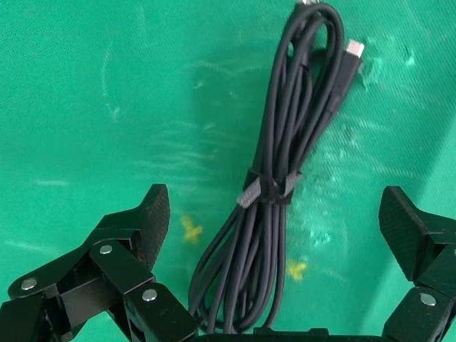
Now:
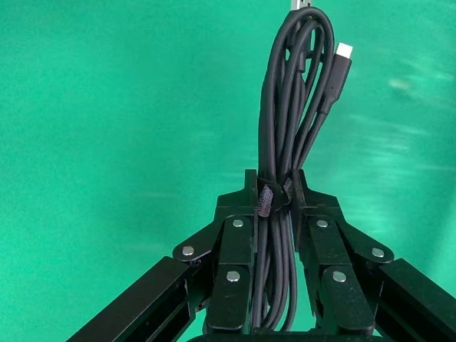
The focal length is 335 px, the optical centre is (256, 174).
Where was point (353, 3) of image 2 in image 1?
out of view
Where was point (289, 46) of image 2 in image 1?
moved
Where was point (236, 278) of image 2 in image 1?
on the gripper
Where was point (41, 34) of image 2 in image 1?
out of view
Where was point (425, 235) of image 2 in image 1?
[373, 248]
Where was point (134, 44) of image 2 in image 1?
out of view
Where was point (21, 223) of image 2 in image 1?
out of view
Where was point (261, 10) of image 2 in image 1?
out of view
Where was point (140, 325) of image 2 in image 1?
on the gripper
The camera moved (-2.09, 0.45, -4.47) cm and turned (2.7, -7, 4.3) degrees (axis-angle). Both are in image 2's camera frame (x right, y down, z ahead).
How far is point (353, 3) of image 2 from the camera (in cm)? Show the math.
Match in image 1: out of view, so can't triangulate
Depth by eye ≈ 21.2 cm
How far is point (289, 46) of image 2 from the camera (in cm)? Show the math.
Match in image 1: it moved, so can't triangulate
Depth by eye ≈ 14.6 cm
